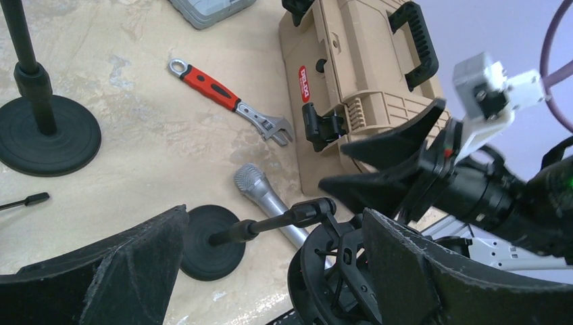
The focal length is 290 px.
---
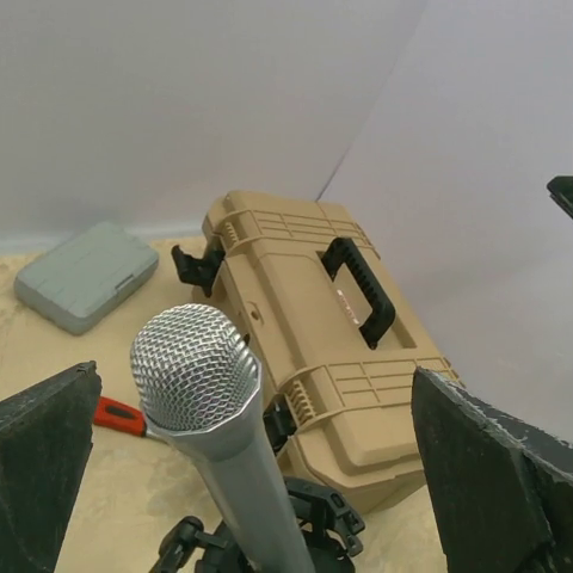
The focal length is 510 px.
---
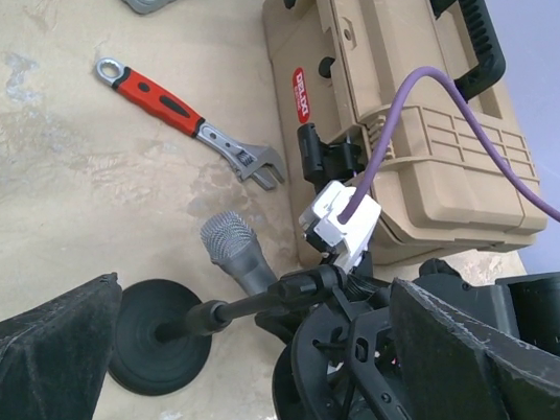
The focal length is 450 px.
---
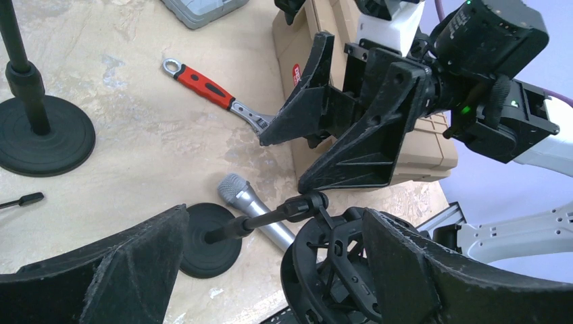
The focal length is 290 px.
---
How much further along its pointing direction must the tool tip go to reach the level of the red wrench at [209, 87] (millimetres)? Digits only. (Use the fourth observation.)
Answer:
362
